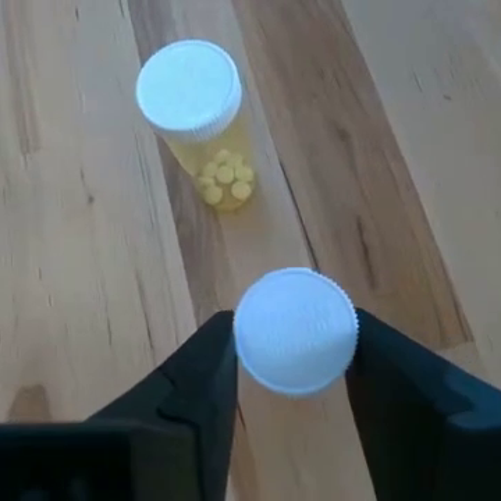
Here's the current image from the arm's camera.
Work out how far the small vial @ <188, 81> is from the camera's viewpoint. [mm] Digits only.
113
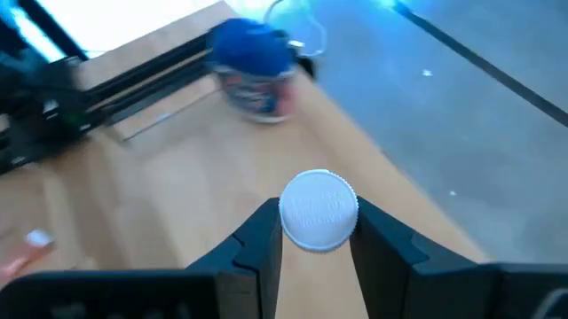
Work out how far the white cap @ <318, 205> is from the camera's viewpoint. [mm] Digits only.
94
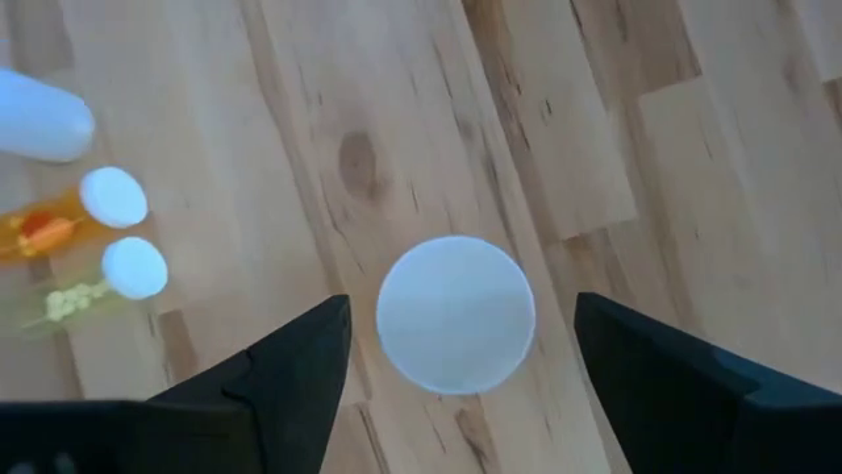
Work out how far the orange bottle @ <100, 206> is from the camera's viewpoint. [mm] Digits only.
175
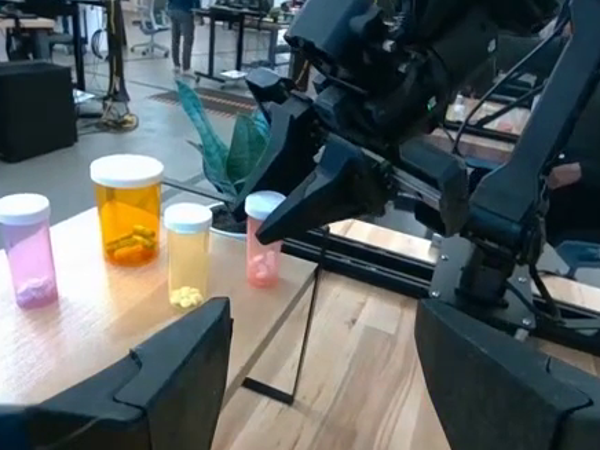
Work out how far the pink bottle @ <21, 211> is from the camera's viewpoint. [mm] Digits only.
235
